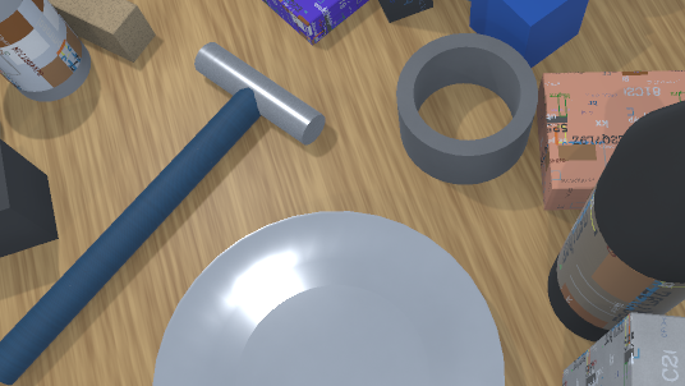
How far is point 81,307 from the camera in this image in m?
0.486

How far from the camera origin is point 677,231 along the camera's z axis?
0.868ft

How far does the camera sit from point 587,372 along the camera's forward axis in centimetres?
35.6

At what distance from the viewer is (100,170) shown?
542 millimetres

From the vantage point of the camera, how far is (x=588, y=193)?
450mm

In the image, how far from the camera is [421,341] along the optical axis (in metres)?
0.452

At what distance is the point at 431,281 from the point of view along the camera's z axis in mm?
456

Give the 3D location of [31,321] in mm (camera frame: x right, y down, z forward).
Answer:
(-206, 87, 472)

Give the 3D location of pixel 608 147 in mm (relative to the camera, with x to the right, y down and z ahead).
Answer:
(185, -32, 452)

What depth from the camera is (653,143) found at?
0.873 feet

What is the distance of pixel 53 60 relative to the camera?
54.1 centimetres

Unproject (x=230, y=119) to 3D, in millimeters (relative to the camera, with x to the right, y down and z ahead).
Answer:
(-81, -54, 517)
